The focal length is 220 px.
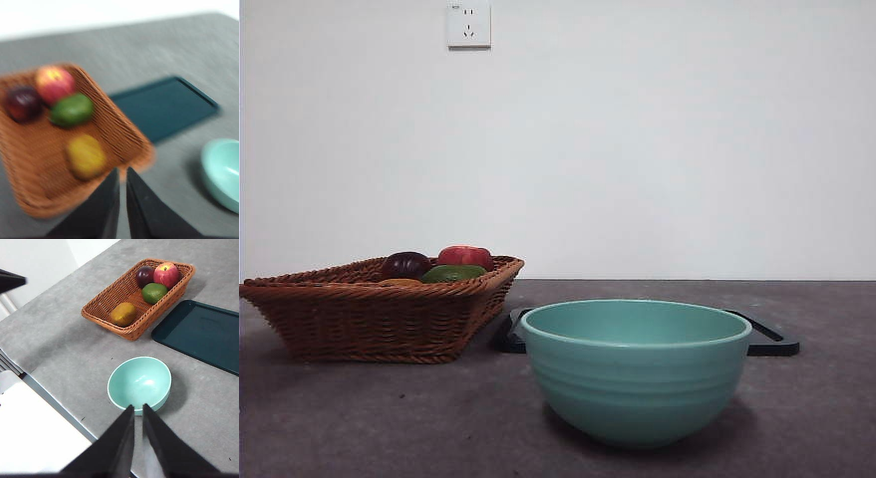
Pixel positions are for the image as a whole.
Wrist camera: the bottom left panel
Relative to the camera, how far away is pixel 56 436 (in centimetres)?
45.4

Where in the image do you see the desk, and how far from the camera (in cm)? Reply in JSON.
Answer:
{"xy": [63, 353], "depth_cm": 60.7}

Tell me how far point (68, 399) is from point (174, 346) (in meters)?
0.26

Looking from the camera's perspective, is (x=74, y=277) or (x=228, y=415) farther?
(x=74, y=277)

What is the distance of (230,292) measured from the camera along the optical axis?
57.0 centimetres

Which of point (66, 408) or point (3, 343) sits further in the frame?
point (3, 343)

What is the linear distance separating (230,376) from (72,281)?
2.224 feet

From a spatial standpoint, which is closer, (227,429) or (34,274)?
(227,429)

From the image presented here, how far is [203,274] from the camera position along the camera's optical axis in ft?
2.16

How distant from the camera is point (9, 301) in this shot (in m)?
1.44

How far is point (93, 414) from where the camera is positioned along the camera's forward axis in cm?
45.6

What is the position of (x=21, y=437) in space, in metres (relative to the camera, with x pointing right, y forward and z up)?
(-0.198, 0.474, -0.160)

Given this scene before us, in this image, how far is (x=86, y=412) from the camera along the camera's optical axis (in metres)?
0.46

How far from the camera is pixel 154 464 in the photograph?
0.09 meters

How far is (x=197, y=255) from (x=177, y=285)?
0.27 metres

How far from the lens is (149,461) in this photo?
0.327ft

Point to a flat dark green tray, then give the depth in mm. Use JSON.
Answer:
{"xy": [220, 338], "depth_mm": 479}

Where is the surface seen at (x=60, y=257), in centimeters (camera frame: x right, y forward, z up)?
(-38.6, 152.2, 66.9)

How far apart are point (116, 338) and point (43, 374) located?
20.2 centimetres

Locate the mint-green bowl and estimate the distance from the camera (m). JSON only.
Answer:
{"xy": [139, 383], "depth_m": 0.450}
